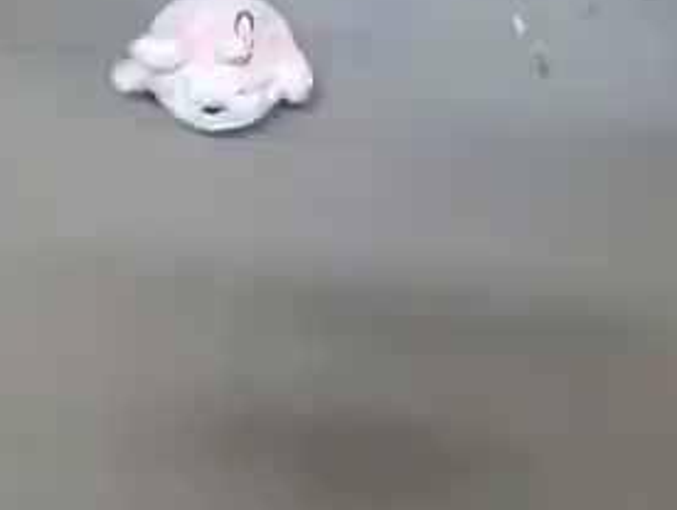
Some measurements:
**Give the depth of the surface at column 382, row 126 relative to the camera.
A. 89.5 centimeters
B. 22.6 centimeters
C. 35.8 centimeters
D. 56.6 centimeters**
D. 56.6 centimeters

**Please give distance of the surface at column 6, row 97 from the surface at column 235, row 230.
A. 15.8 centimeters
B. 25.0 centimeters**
A. 15.8 centimeters

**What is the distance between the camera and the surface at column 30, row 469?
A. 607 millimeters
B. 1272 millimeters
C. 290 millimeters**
A. 607 millimeters

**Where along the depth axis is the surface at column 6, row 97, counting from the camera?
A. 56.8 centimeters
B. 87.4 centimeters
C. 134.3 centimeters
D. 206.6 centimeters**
A. 56.8 centimeters

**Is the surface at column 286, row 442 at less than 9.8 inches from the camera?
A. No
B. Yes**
A. No

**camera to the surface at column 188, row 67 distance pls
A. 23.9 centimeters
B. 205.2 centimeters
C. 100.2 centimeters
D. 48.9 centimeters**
D. 48.9 centimeters

